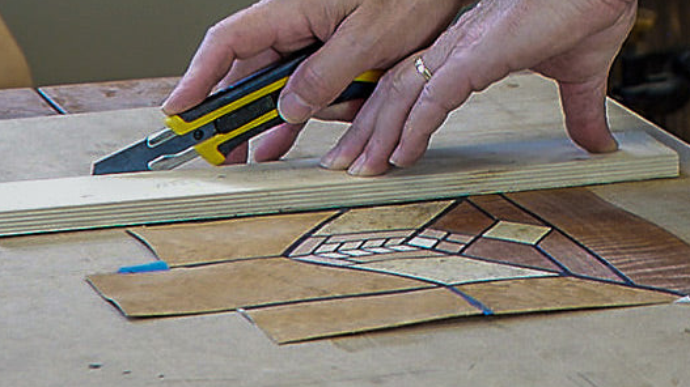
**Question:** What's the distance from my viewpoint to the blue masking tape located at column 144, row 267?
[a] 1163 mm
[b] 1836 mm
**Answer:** a

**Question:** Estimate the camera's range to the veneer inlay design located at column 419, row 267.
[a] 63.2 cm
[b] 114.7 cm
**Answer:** b

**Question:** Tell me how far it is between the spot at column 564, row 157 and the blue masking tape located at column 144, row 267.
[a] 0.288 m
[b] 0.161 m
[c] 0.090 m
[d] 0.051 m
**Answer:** a

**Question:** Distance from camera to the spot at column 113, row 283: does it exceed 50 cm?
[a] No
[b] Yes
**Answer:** b

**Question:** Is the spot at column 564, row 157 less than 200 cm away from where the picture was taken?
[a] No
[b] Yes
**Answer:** b

